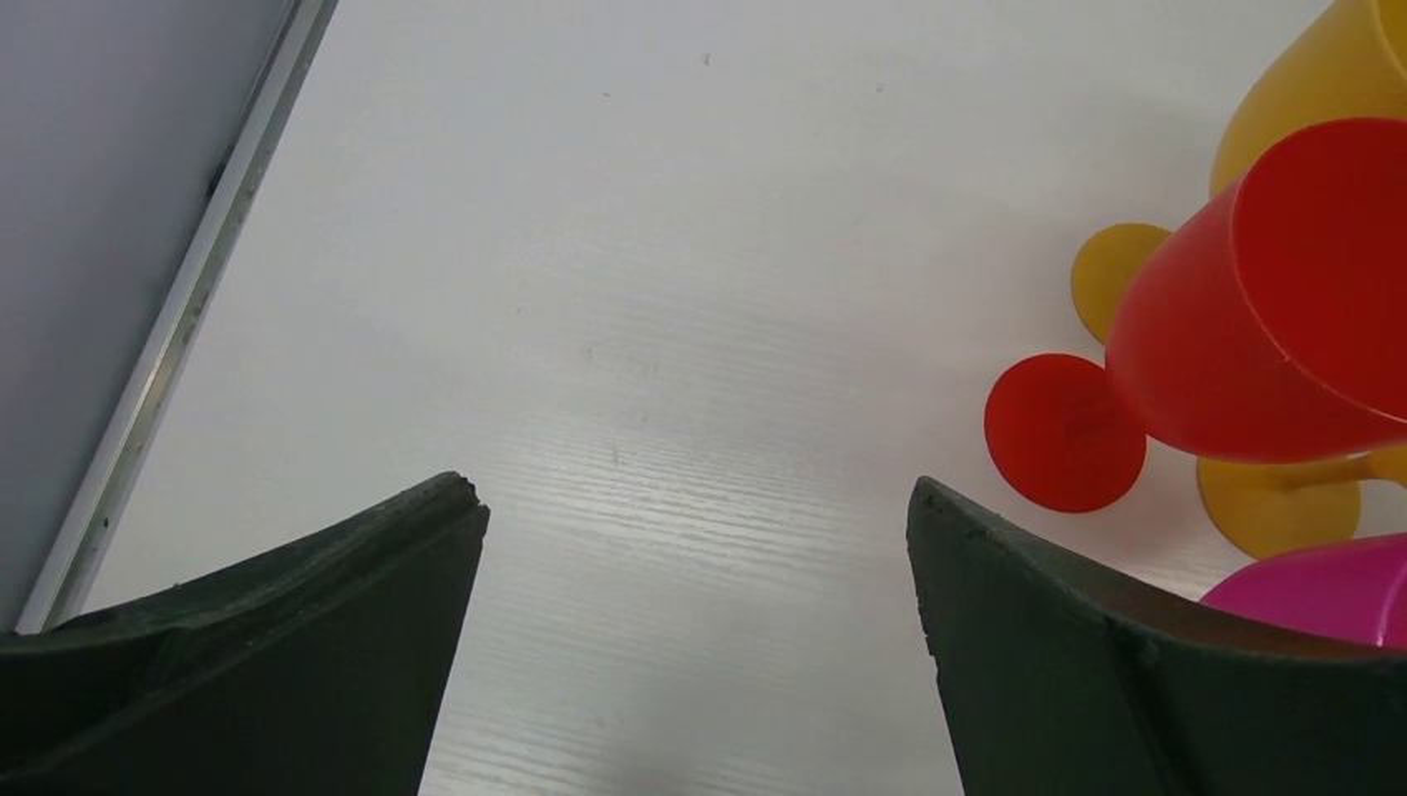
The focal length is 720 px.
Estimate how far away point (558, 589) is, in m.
0.301
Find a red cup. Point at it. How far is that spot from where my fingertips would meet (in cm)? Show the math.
Where the fingertips would meet: at (690, 486), depth ≈ 14.9 cm
Red cup: at (1258, 335), depth ≈ 16.5 cm
Ahead = object depth − fingertip depth = 16.5 − 14.9 = 1.6 cm
Right of the fingertips ≈ 13.1 cm
Down from the fingertips ≈ -3.3 cm
Distance = √(ahead² + right² + down²) = √(1.6² + 13.1² + (-3.3)²) = 13.6 cm
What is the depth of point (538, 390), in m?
0.322
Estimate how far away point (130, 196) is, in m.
0.341
